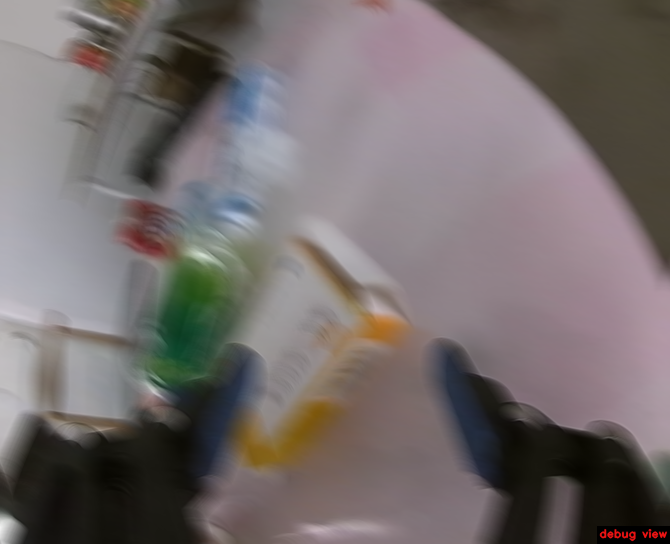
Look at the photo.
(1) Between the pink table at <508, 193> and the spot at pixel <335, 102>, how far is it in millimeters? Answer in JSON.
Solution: {"value_mm": 163}
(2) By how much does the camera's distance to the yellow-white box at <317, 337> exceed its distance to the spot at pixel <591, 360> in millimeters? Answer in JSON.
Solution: {"value_mm": 53}
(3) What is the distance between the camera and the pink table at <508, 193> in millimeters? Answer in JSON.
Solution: {"value_mm": 124}
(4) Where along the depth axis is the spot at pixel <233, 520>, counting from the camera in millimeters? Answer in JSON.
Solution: {"value_mm": 207}
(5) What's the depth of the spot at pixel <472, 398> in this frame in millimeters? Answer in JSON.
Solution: {"value_mm": 80}
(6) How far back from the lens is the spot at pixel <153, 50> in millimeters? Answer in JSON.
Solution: {"value_mm": 1270}
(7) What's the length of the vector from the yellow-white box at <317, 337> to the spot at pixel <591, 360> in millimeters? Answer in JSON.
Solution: {"value_mm": 110}
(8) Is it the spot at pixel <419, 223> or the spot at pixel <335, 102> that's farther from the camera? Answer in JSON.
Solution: {"value": "spot at pixel <335, 102>"}
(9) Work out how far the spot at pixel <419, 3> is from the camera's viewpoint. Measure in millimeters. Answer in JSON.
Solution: {"value_mm": 195}
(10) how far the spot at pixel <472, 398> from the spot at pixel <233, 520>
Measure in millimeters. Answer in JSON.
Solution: {"value_mm": 246}
